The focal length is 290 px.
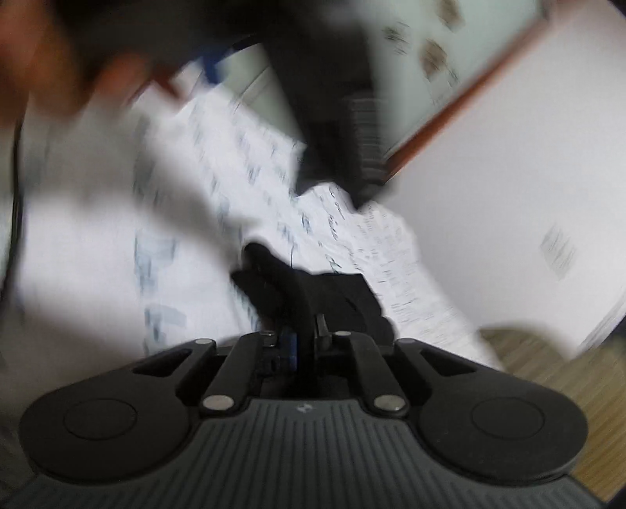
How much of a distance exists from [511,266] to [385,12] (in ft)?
3.26

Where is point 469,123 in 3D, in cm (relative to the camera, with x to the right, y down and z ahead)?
(74.1, -55.6, 107.5)

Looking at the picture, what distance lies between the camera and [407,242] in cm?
73.8

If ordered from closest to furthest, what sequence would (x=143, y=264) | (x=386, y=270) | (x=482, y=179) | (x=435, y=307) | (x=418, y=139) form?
(x=143, y=264)
(x=386, y=270)
(x=435, y=307)
(x=482, y=179)
(x=418, y=139)

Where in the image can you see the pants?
[313,293]

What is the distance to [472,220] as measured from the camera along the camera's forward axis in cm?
102.0

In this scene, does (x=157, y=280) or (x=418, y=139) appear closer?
(x=157, y=280)

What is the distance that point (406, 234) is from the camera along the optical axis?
76.9 cm

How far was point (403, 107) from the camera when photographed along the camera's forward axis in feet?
3.48

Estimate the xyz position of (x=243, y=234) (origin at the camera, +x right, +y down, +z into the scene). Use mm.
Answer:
(-39, -8, 183)

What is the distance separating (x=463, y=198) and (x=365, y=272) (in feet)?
3.14

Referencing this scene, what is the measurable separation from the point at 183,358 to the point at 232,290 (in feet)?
0.20

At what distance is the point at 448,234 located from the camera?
1.07 m

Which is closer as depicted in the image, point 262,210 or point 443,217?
point 262,210

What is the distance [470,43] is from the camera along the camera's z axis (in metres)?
0.87

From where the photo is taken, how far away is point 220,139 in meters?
0.26

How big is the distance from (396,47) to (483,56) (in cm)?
60.1

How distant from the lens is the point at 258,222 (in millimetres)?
210
